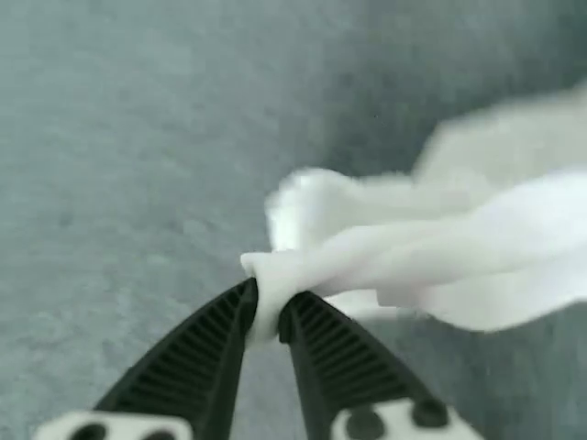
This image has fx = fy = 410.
The surface at (97, 333) — depth? Round it.
Answer: 30 cm.
Estimate how far from the lens the surface at (261, 115) is. Round it.
Answer: 29 cm.
At what distance from the camera does the surface at (446, 176) appear? Round it.
Answer: 25 cm.
Checking: how far is the surface at (559, 47) from my camera right now? Round it.
Answer: 26 cm.
